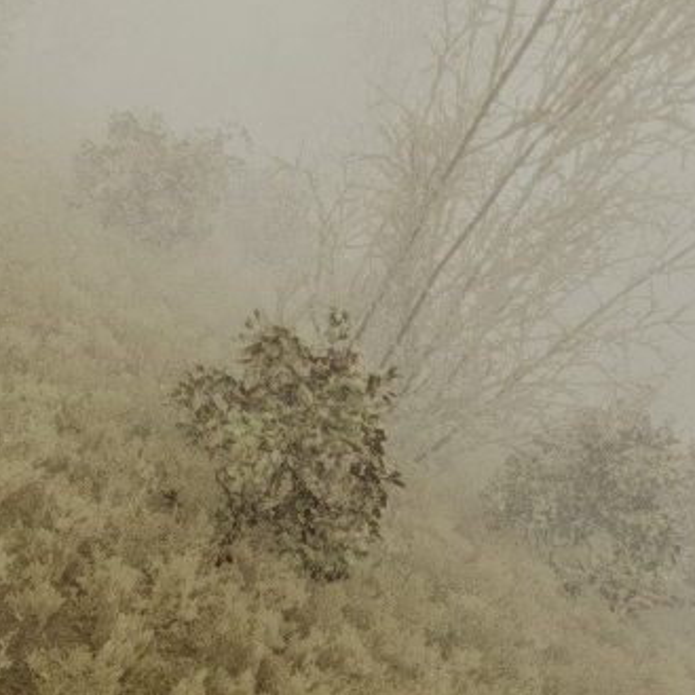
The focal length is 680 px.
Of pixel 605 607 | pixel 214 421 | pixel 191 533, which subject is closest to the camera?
pixel 191 533

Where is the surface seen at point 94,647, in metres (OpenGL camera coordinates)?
(-1.91, -2.24, -5.00)

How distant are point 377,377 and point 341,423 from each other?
715 millimetres

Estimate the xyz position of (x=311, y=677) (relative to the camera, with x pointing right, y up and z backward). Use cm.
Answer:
(-32, -268, -560)

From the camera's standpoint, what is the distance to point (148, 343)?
31.3 ft

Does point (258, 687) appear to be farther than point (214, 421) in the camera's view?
No

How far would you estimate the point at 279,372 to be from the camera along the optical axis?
6253 millimetres

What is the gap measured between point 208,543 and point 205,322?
7144 millimetres

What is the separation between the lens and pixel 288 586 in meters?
6.46

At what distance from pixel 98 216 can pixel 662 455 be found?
11912 mm

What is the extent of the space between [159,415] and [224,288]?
8.60 m

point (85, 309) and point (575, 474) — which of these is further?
point (575, 474)

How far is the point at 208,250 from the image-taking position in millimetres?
18659

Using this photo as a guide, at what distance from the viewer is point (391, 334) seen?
918cm

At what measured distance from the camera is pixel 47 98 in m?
30.0

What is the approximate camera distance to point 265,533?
7.80 m

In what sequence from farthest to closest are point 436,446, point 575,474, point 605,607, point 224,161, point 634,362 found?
point 634,362 → point 224,161 → point 436,446 → point 575,474 → point 605,607

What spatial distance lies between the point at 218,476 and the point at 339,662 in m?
2.25

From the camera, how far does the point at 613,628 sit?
36.5 ft

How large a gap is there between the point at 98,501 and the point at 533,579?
7542 mm
